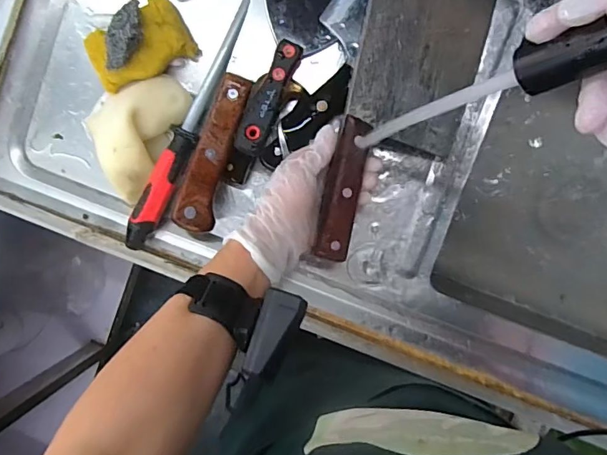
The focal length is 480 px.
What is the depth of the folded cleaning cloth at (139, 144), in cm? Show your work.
Opposite edges: (175, 78), (112, 189)
Real span ≈ 13.7 cm
Span in pixels = √((175 - 112)² + (189 - 78)²) = 128 px
Depth = focal length × real span / span in pixels = 480 × 13.7 / 128 = 51.4 cm
